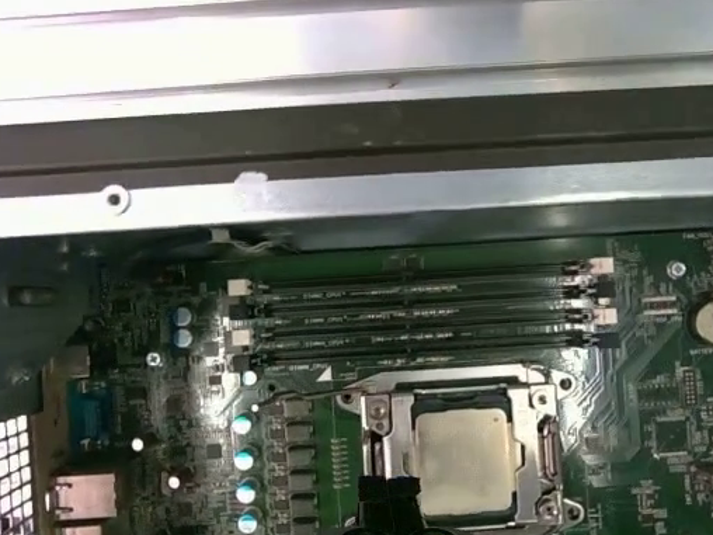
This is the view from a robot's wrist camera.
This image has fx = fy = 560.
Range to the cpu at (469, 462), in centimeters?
22.8 centimeters from the camera.
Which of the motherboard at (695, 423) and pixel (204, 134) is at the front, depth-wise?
Pixel (204, 134) sits closer.
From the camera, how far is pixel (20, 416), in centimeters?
Around 19.5 centimeters.
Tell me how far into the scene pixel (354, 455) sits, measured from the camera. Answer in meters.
The camera is 0.235 meters from pixel (354, 455).
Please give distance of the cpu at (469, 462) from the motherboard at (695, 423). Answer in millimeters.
That's roughly 102 millimeters.
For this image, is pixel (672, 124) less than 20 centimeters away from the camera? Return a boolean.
true
